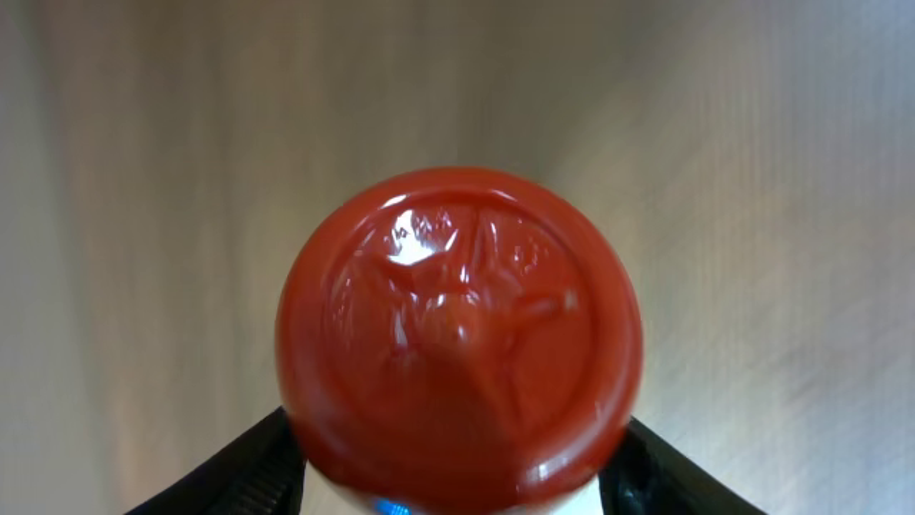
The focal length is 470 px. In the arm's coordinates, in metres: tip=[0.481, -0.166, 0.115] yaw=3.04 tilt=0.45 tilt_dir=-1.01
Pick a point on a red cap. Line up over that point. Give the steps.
Red cap: pixel (458, 336)
Spot straight below the gripper: (452, 426)
Gap right in the image: about 0.007 m
Gap up in the image: about 0.024 m
Image right, in the arm's axes = (cos(yaw), sin(yaw)) = (cos(3.04), sin(3.04)) = (-0.995, 0.101)
Image up, in the arm's axes = (-sin(yaw), cos(yaw)) = (-0.101, -0.995)
Move = gap right * image right + gap up * image up = 0.007 * (-0.995, 0.101) + 0.024 * (-0.101, -0.995) = (-0.009, -0.023) m
Goal = tip + move = (0.481, -0.166) + (-0.009, -0.023) = (0.472, -0.189) m
Length of the move = sqrt((-0.009)^2 + (-0.023)^2) = 0.025 m
Lined up before moving (within 0.02 m)? 0.025 >= 0.02, so no
